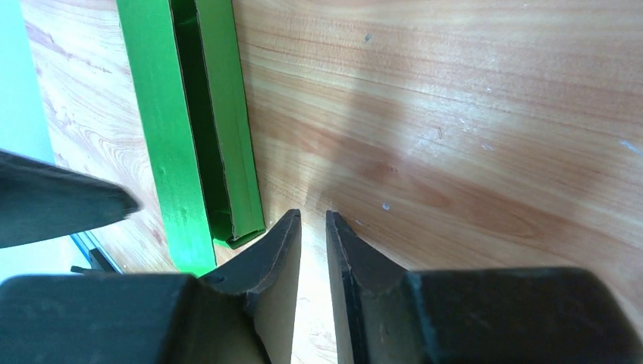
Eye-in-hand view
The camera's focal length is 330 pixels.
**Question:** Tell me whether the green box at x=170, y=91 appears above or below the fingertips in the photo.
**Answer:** Above.

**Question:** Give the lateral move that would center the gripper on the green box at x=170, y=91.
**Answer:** Left by 63 mm.

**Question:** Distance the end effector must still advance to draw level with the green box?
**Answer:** About 47 mm.

